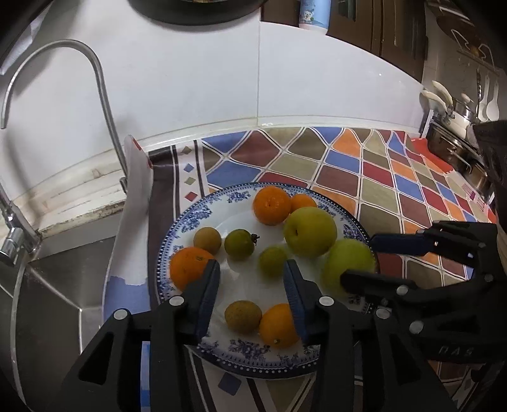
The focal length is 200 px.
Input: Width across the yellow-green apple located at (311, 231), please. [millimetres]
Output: 49
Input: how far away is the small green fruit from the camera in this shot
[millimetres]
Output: 163
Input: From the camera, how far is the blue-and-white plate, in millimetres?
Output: 213
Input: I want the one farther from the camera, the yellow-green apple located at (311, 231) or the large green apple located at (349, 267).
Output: yellow-green apple
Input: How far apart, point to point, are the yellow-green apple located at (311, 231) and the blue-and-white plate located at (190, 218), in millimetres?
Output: 131
